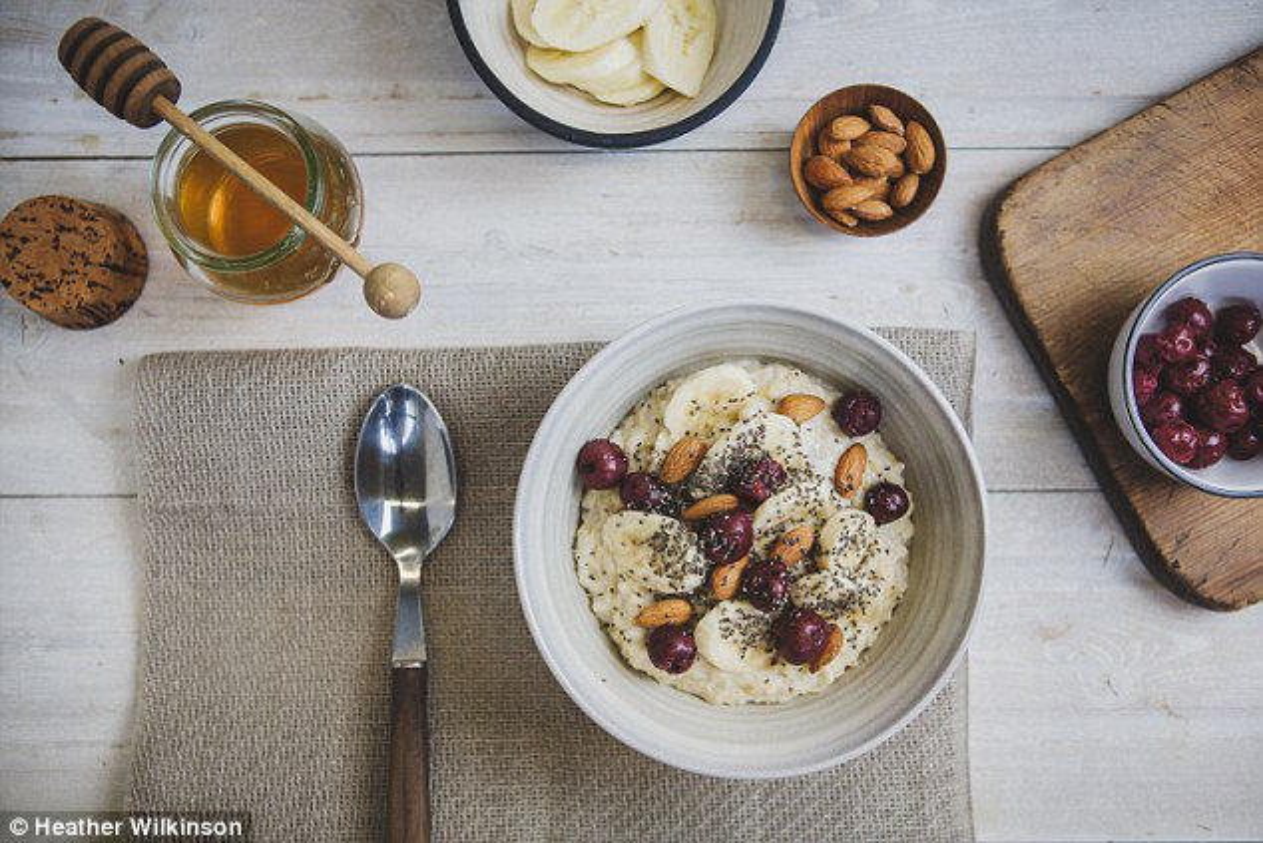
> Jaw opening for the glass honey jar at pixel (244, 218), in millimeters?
80 mm wide.
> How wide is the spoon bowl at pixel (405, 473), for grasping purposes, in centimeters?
About 3.8 cm.
